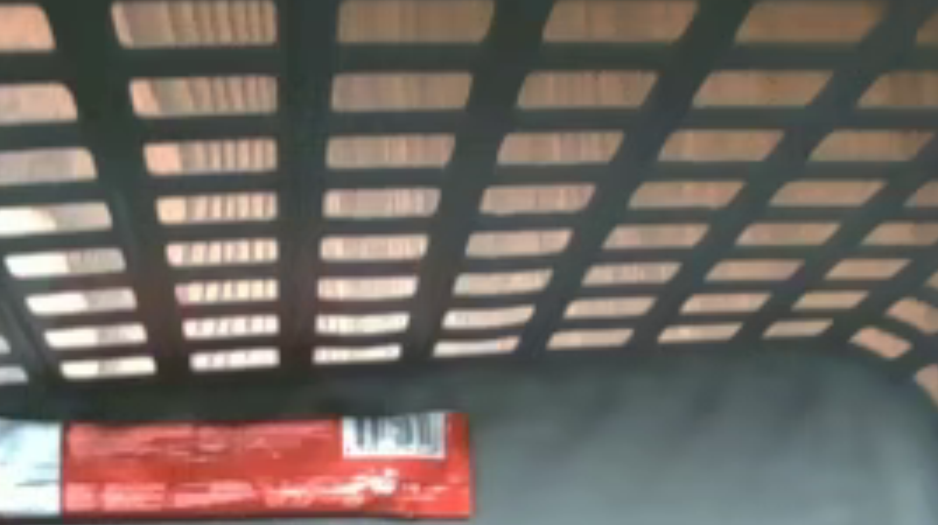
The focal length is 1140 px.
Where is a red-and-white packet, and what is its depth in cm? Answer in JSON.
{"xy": [36, 474], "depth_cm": 33.0}
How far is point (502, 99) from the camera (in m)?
0.215
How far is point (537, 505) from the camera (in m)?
0.362
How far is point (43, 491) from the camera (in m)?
0.329
